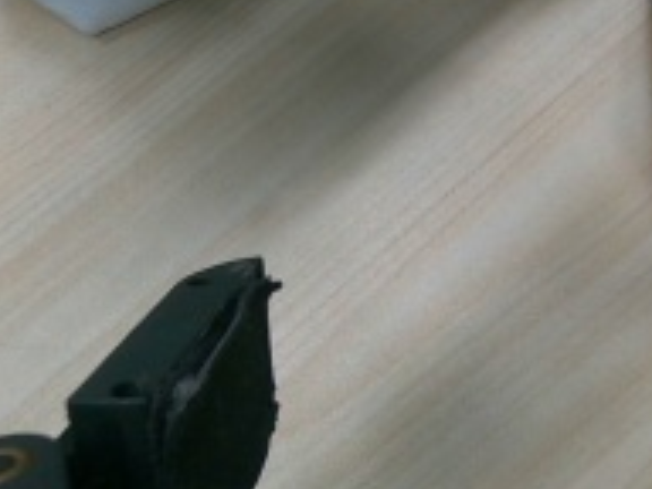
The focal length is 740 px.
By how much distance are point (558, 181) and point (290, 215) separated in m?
0.058

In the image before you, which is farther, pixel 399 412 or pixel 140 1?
pixel 140 1

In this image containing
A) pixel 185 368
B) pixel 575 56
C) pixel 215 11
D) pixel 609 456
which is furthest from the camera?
pixel 215 11

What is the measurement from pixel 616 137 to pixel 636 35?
0.026 metres

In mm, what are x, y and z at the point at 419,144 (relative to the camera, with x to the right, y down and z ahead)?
(21, -22, 162)

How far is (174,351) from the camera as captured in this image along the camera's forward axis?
78 mm

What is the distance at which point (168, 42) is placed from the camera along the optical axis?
0.598ft

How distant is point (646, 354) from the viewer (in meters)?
0.139

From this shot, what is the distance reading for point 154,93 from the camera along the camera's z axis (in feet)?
0.587

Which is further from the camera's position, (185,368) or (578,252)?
(578,252)

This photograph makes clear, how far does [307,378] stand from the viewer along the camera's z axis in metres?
0.153

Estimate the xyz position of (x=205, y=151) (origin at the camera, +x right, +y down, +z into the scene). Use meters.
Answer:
(-0.026, -0.021, 0.172)

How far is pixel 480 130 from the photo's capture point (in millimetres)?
160

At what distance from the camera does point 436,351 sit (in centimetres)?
14.8

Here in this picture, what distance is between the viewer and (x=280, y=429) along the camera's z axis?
15.1cm

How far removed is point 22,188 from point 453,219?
0.097 meters

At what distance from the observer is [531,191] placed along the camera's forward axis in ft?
0.504

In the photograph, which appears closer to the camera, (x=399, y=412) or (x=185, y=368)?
(x=185, y=368)

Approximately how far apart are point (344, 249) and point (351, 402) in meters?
0.032

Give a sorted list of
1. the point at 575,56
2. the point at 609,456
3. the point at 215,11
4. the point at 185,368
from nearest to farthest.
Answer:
1. the point at 185,368
2. the point at 609,456
3. the point at 575,56
4. the point at 215,11

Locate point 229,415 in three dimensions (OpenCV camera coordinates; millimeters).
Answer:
(-11, 20, 88)

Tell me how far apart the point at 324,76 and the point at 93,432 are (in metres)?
0.117

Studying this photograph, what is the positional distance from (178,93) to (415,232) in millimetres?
65
